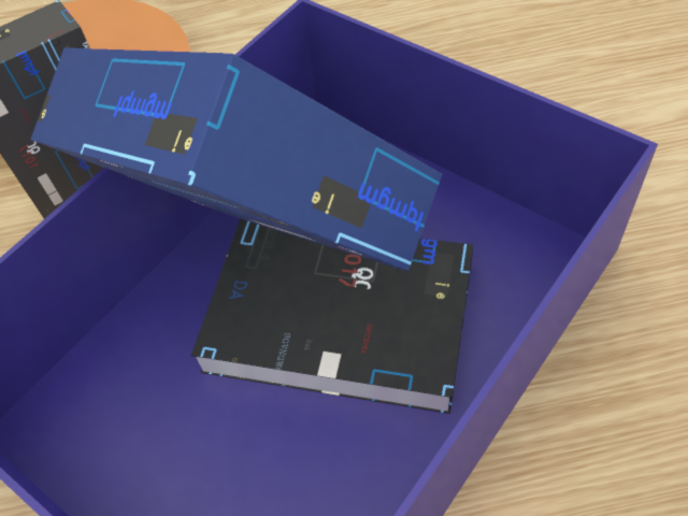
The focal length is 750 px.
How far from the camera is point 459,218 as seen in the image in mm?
610

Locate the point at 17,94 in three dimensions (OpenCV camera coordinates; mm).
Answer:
(-229, -115, 524)

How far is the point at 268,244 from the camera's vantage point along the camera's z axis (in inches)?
22.65

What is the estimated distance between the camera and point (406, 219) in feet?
1.471

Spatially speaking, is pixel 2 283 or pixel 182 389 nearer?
pixel 2 283

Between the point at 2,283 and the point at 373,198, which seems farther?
the point at 2,283

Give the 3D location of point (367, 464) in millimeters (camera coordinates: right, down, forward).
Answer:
(15, 139, 499)

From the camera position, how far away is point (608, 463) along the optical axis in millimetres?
490

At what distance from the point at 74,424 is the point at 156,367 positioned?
0.225ft

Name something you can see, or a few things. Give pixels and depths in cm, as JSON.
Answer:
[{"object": "book", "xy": [338, 319], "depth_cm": 53.2}, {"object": "box", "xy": [239, 147], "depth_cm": 35.8}]

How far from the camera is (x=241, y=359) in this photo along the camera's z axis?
1.707ft

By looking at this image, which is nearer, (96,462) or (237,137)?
(237,137)

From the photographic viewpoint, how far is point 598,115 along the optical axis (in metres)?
0.667

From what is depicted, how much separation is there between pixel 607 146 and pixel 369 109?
8.57 inches

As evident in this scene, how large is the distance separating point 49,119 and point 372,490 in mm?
316

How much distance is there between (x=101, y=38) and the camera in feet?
2.553

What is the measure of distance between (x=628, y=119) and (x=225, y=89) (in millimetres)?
441

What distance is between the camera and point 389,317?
0.530m
